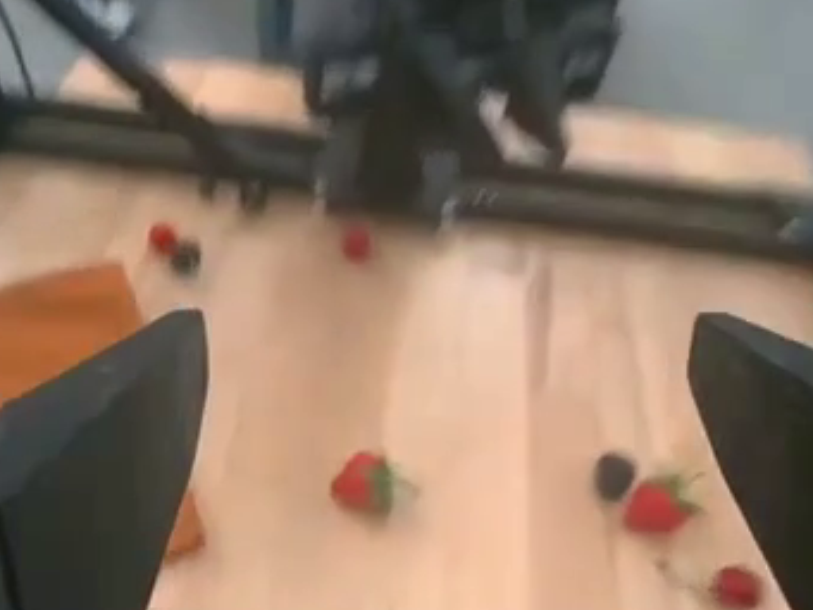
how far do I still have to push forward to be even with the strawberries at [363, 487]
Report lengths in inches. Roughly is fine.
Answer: 11 in
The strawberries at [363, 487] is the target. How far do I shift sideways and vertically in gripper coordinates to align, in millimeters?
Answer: 12 mm left, then 241 mm down
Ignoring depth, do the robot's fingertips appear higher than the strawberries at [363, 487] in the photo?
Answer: yes
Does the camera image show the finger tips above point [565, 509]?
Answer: yes
